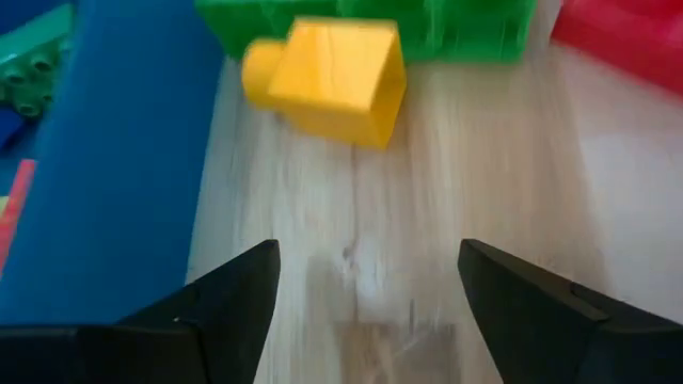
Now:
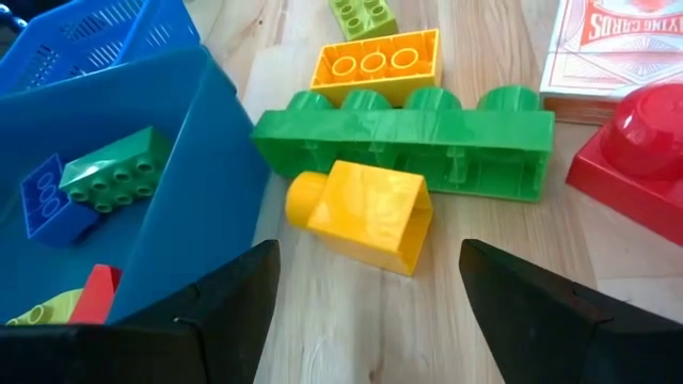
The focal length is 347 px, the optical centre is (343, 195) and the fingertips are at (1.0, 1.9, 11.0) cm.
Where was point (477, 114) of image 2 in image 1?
out of view
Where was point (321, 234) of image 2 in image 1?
[284, 105]
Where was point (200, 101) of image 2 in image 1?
out of view
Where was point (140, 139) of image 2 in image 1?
[57, 17]
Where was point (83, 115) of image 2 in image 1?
out of view
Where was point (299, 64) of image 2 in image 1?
out of view
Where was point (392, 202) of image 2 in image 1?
[362, 62]
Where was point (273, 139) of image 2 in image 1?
[223, 6]
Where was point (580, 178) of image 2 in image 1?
[568, 29]
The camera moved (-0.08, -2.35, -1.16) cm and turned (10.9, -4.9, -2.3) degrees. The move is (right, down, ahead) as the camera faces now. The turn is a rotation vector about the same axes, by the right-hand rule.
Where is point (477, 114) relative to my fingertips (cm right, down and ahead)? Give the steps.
Match in image 1: out of view, so can't triangulate
Depth ≈ 13.1 cm
Right of the camera = (x - centre x) × depth / focal length = (477 - 343) × 13.1 / 347 = 5.1 cm
Down from the camera = (y - centre y) × depth / focal length = (114 - 195) × 13.1 / 347 = -3.1 cm
Offset = (right, down, depth) - fingertips = (5.1, -3.1, 13.1) - (1.0, 1.9, 11.0) = (4.1, -5.0, 2.1) cm
Between the fingers? no
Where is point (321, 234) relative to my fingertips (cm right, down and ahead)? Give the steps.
Match in image 1: (284, 105)
Lens distortion: small
Corrected for the turn = (284, 105) rotated by (-10.9, 4.9, 2.3) degrees = (318, 172)
Parallax in y = 172 - 234 = -62 px
Pixels from centre = 172 - 195 = -23 px
Depth = (focal length × move down - pixels from centre × move ahead) / parallax = (347 × (-2.35) - (-23) × (-1.16)) / (-62) = (-815.45 - 26.68) / (-62) = -842.13 / (-62) = 13.6 cm
Right of the camera = (x - centre x) × depth / focal length = (321 - 343) × 13.6 / 347 = -0.9 cm
Down from the camera = (y - centre y) × depth / focal length = (234 - 195) × 13.6 / 347 = 1.5 cm
Offset = (right, down, depth) - fingertips = (-0.9, 1.5, 13.6) - (1.0, 1.9, 11.0) = (-1.9, -0.4, 2.6) cm
Between the fingers? no
